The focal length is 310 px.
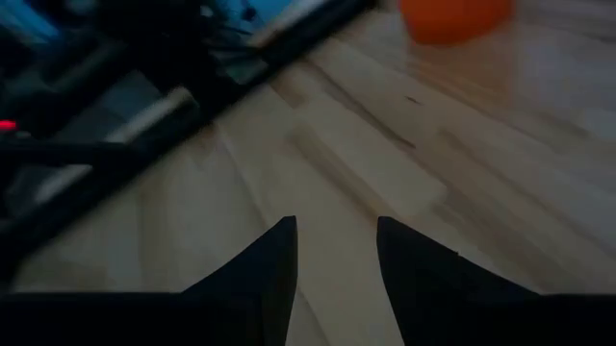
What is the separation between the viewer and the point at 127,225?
376mm

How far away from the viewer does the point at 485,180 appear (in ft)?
0.745

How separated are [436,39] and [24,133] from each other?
0.818 m

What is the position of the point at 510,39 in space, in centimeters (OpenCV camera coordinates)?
(19.6, -13.2, 30.2)

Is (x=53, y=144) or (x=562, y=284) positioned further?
(x=53, y=144)

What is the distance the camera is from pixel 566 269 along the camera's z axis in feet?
0.577

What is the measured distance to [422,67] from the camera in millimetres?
331

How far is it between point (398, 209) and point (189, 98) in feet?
1.239

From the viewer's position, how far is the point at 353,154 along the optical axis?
0.295 m

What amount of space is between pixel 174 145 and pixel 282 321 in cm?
41.6

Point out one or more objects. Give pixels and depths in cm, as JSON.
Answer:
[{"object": "small red light", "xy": [8, 126], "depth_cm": 65.1}, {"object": "dark rail", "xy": [171, 131], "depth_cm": 43.5}, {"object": "counter", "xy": [404, 144], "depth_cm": 27.8}, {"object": "orange bucket", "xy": [452, 18], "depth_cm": 30.3}]

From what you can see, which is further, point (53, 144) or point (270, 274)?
point (53, 144)

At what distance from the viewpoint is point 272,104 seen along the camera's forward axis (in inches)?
15.96

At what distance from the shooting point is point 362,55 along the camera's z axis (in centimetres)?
39.1

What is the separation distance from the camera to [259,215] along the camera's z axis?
29.7 centimetres

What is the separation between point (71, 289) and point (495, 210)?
427 mm

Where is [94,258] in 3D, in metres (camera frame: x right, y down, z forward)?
(-0.253, 0.097, 0.363)
